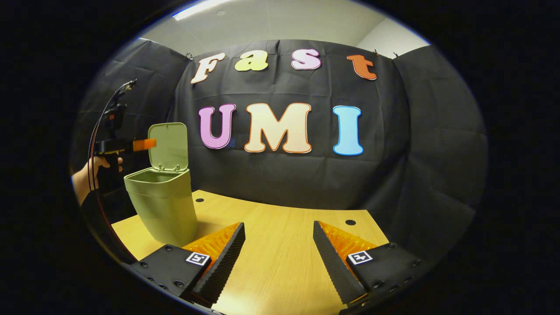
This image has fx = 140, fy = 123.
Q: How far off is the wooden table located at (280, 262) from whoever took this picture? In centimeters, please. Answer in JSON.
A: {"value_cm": 34.6}
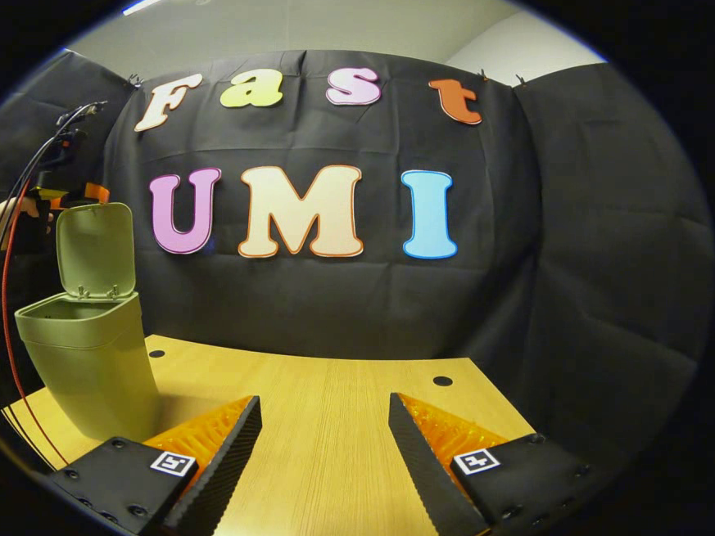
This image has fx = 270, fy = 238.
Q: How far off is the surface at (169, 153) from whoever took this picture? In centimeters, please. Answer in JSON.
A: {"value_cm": 70.4}
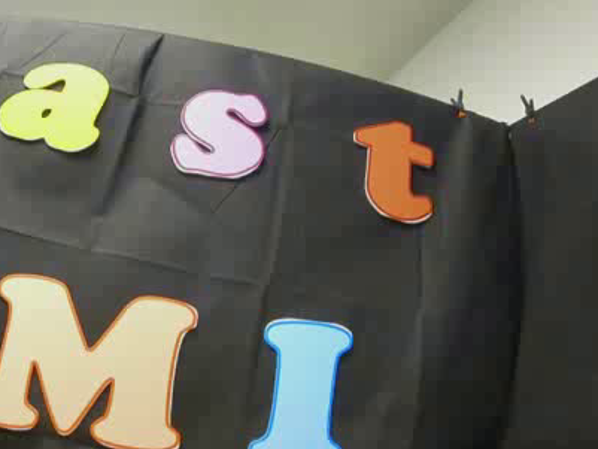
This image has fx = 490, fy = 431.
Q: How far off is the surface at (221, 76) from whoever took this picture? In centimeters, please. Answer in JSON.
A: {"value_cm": 111.7}
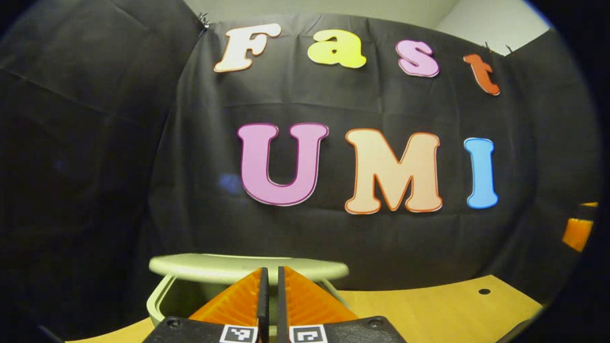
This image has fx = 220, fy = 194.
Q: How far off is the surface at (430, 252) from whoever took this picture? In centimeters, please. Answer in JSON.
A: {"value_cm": 61.3}
